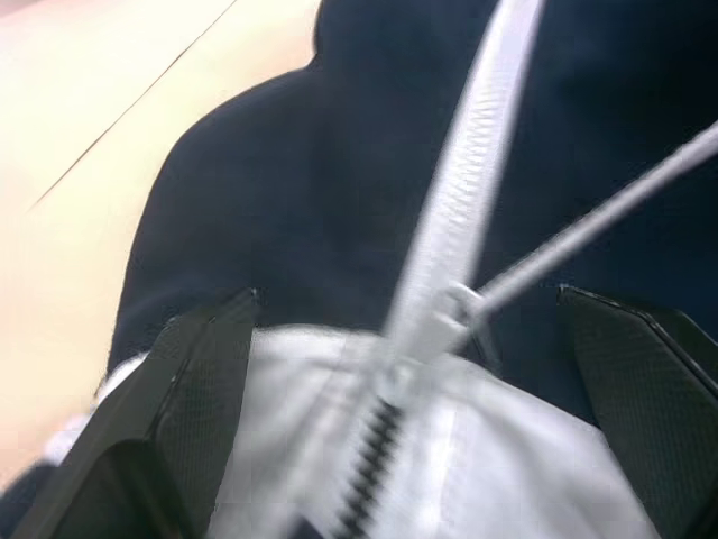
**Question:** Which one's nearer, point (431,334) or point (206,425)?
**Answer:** point (206,425)

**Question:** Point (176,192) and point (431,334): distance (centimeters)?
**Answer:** 7.9

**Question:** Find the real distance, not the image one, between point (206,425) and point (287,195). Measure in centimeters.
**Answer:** 6.5

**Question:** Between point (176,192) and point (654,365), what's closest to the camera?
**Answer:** point (654,365)

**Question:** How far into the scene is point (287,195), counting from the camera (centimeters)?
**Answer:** 11.7

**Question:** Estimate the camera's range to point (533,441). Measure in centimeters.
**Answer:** 8.7

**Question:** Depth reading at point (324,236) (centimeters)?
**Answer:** 11.1

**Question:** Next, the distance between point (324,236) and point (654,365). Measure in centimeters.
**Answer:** 7.3

